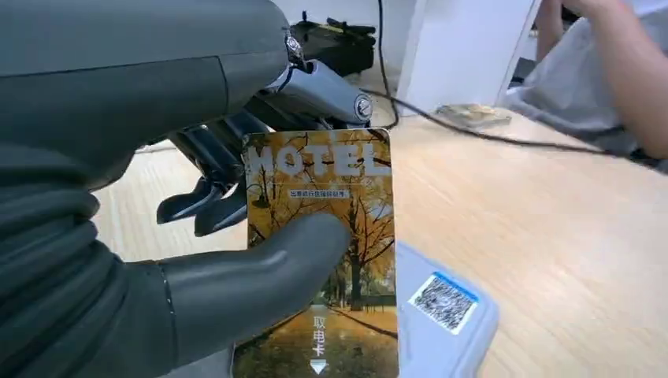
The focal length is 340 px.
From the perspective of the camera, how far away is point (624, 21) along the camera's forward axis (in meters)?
0.404

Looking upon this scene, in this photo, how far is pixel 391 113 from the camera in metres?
0.393
